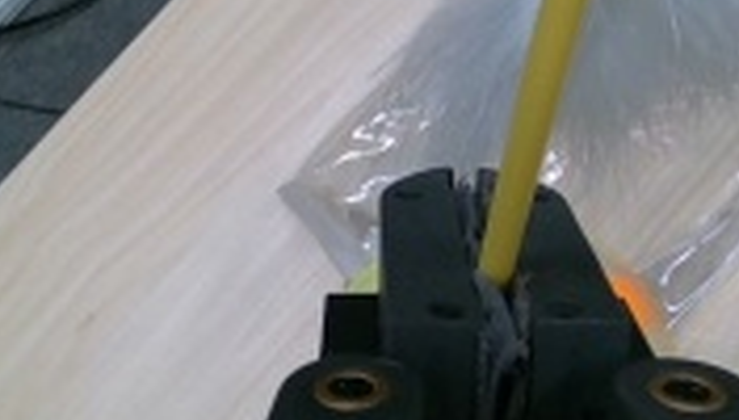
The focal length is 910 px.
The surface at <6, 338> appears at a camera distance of 52.0 centimetres.
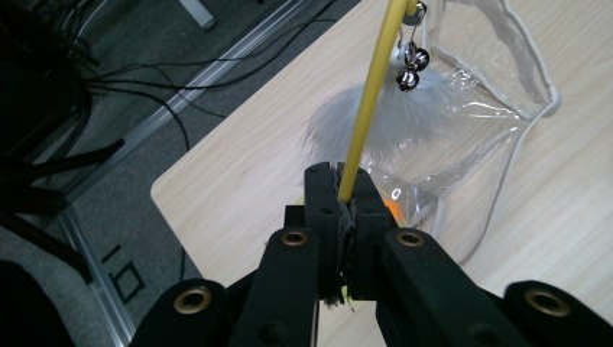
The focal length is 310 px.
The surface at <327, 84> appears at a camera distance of 53.1 centimetres.
